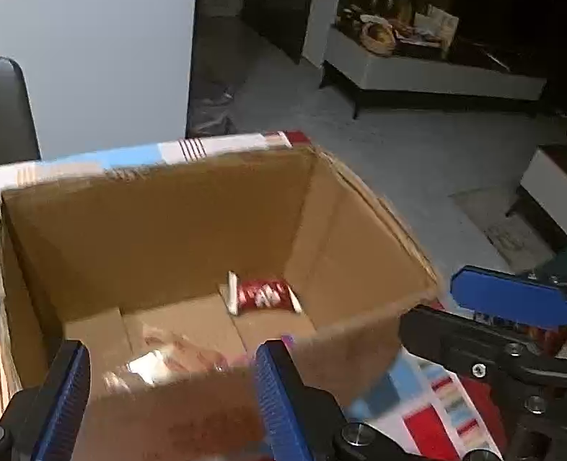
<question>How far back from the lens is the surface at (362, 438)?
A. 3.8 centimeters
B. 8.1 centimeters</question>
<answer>B</answer>
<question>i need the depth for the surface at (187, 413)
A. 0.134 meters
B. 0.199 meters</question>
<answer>B</answer>
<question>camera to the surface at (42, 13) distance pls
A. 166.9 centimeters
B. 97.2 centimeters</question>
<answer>B</answer>
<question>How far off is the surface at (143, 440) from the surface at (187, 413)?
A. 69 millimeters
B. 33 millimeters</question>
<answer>B</answer>
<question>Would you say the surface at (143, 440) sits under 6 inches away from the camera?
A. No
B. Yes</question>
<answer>A</answer>
